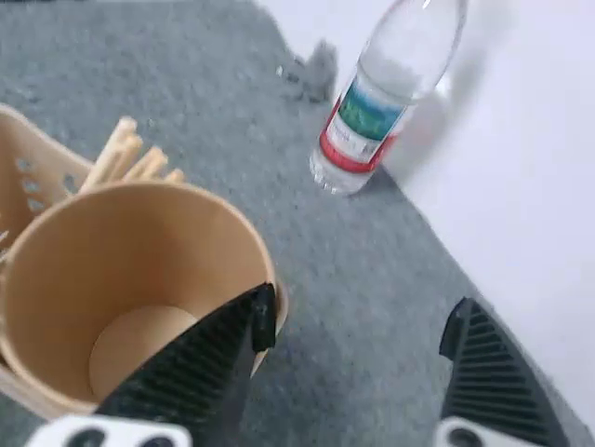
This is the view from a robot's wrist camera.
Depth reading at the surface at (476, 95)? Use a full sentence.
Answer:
Along the camera's viewing axis, the surface at (476, 95) is 35.3 centimetres out.
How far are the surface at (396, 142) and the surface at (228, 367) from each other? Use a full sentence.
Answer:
Measured point to point, the surface at (396, 142) and the surface at (228, 367) are 37.6 centimetres apart.
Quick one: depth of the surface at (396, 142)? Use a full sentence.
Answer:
The distance between the lens and the surface at (396, 142) is 43.4 centimetres.
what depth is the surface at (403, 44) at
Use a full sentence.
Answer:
The estimated depth of the surface at (403, 44) from the camera is 29.8 centimetres.
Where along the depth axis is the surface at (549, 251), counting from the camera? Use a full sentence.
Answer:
The distance between the lens and the surface at (549, 251) is 34.5 centimetres.
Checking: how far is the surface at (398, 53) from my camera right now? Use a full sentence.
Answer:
In this image, the depth of the surface at (398, 53) is roughly 30.3 centimetres.
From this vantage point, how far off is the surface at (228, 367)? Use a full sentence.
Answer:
The surface at (228, 367) lies at roughly 9.4 centimetres from the camera.
